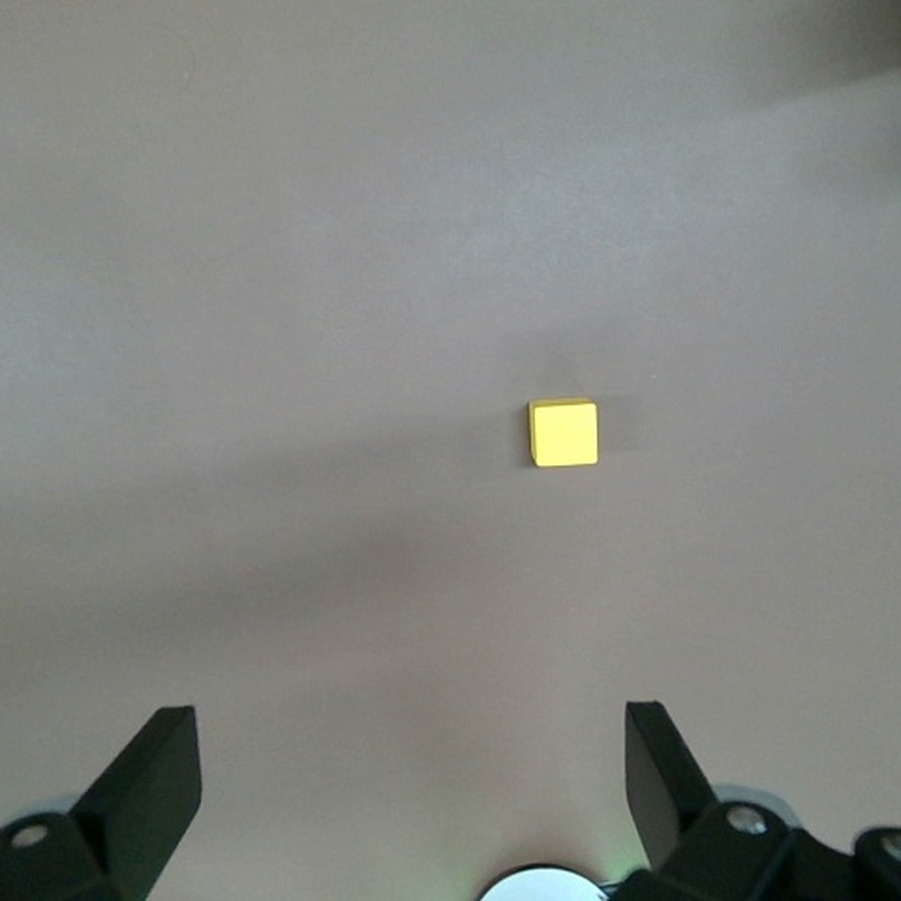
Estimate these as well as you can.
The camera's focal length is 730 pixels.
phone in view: no
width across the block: 0.056 m
